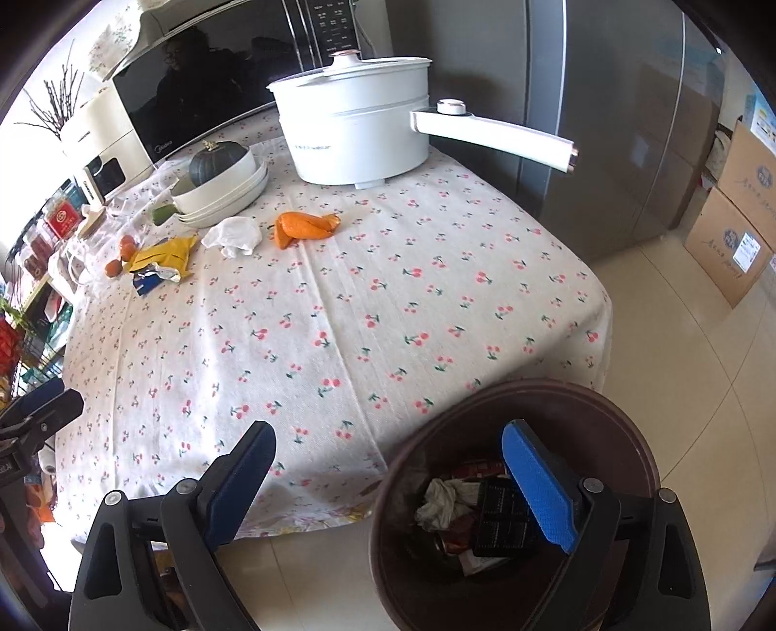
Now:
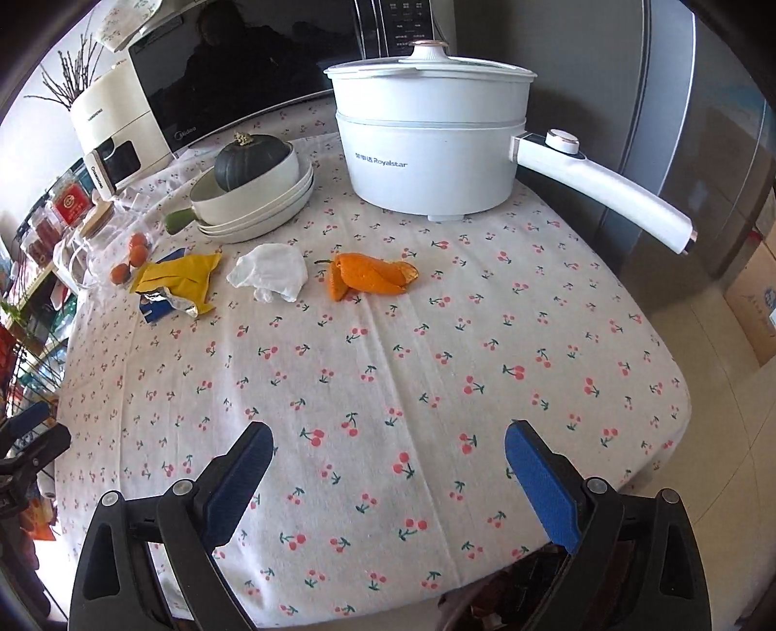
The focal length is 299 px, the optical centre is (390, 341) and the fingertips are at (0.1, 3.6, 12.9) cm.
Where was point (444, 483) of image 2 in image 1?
[352, 349]
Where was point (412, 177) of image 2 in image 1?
[338, 156]
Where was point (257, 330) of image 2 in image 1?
[224, 278]
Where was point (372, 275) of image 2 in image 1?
[305, 224]
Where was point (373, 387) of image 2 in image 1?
[304, 295]
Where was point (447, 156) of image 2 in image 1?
[362, 135]
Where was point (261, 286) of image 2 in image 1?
[227, 244]
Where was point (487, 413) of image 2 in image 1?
[388, 300]
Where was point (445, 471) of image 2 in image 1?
[353, 340]
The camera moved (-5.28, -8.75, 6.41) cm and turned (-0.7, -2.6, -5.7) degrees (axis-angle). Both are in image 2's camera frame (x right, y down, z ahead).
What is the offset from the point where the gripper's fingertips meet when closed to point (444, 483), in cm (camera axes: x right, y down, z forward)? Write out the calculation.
In image 1: (352, 349)
Lens distortion: too large to triangulate
Estimated depth ≈ 17.0 cm
Right of the camera ≈ 3.4 cm
Down from the camera ≈ 8.8 cm
From the fingertips = (right, down, depth) - fingertips = (3.4, 8.8, 17.0) - (0.1, 3.6, 12.9) = (3.3, 5.2, 4.1) cm
Between the fingers? no
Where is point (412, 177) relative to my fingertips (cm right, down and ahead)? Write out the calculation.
In image 1: (338, 156)
Lens distortion: too large to triangulate
Estimated depth ≈ 26.5 cm
Right of the camera ≈ 2.3 cm
Down from the camera ≈ -16.3 cm
From the fingertips = (right, down, depth) - fingertips = (2.3, -16.3, 26.5) - (0.1, 3.6, 12.9) = (2.2, -19.9, 13.6) cm
Between the fingers? no
